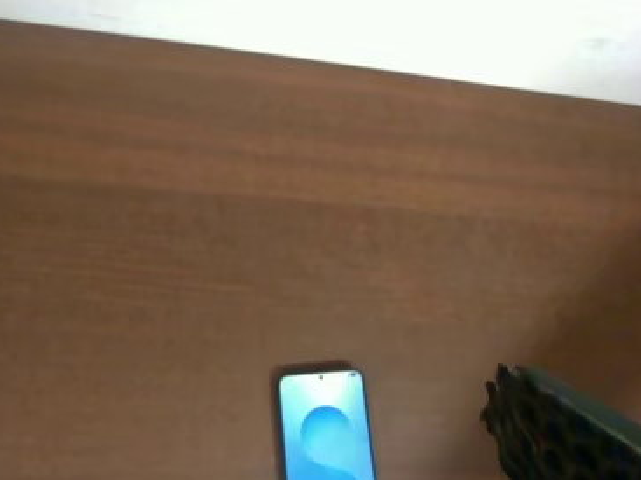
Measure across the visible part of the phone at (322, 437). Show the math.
Real span ≈ 7.4 cm
Opposite edges: (283, 441), (370, 434)
Apparent span = √((370 − 283)² + (441 − 434)²) = 87 px
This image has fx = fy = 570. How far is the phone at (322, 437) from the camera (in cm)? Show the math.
Depth = focal length × real span / apparent span = 570 × 7.4 / 87 = 48.5 cm
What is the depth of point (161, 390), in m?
0.458
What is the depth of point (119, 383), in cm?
45.4
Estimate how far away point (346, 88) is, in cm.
58.0
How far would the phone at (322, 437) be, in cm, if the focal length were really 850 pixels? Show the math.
Depth = focal length × real span / apparent span = 850 × 7.4 / 87 = 72.3 cm
